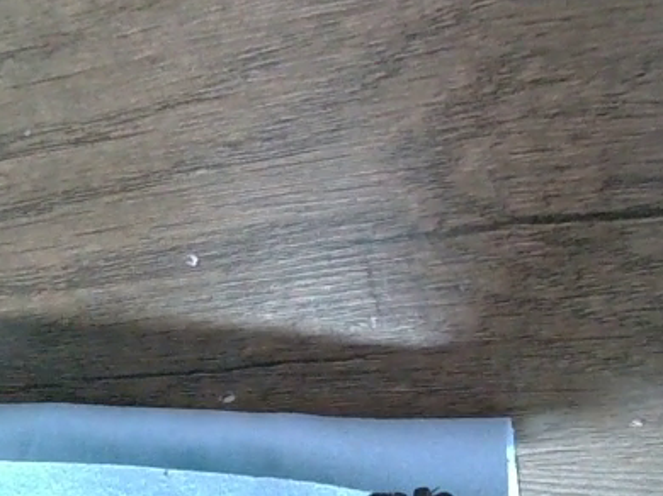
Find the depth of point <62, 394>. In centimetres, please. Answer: 14.0 centimetres
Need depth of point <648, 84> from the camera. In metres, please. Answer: 0.087 metres
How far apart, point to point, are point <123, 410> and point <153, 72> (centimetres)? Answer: 6.4 centimetres
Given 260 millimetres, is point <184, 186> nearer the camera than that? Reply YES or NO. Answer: YES
